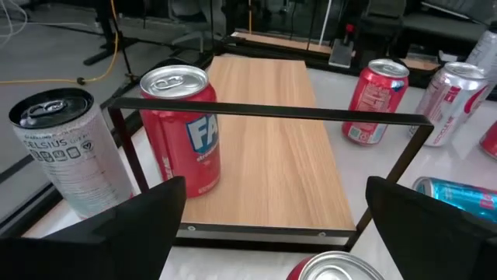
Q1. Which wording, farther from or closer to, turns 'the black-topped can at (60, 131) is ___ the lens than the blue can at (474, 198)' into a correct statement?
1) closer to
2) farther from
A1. 1

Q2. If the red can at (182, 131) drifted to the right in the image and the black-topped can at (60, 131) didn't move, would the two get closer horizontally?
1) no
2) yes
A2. 1

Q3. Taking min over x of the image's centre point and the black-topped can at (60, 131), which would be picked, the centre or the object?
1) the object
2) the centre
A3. 1

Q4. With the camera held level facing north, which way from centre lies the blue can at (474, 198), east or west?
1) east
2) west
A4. 1

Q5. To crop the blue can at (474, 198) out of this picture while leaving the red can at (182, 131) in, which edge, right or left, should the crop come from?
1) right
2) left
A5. 1

